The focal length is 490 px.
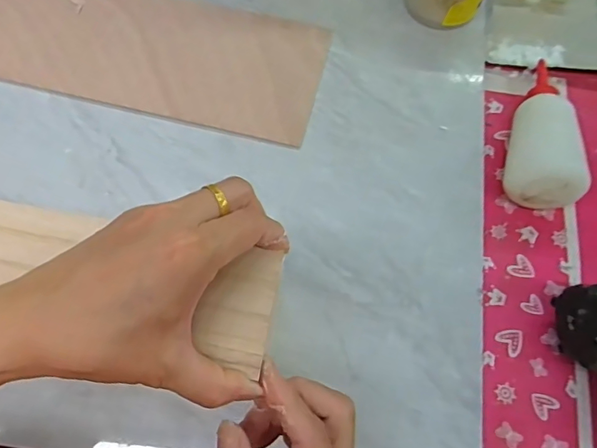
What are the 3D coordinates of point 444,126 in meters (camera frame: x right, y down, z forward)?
(0.137, -0.092, 0.462)

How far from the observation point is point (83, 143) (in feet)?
1.48

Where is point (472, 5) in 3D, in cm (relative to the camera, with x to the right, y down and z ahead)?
(16.6, -20.9, 47.2)

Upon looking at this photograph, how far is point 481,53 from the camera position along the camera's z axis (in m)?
0.50

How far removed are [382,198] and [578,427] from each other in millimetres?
238

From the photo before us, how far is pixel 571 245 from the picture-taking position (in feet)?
1.44

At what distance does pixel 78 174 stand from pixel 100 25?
163 mm

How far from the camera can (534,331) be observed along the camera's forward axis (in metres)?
0.41

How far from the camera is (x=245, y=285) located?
27.4cm

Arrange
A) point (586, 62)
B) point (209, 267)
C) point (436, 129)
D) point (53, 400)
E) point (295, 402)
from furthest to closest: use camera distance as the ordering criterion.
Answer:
1. point (586, 62)
2. point (436, 129)
3. point (53, 400)
4. point (295, 402)
5. point (209, 267)

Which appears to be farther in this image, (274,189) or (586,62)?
(586,62)

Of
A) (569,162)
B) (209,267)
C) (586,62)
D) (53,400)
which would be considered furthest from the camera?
(586,62)

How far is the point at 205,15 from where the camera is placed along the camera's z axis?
0.51m

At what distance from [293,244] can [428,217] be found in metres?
0.12

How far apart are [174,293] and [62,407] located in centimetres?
22.7

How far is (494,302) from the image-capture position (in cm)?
41.9

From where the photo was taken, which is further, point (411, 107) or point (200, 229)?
point (411, 107)

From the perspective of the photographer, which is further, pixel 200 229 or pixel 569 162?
pixel 569 162

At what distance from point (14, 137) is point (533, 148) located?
1.550 feet

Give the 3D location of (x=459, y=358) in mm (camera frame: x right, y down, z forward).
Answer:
(129, 107, 393)

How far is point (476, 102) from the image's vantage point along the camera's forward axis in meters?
0.47

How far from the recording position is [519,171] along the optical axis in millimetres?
433

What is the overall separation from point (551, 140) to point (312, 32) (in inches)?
9.80
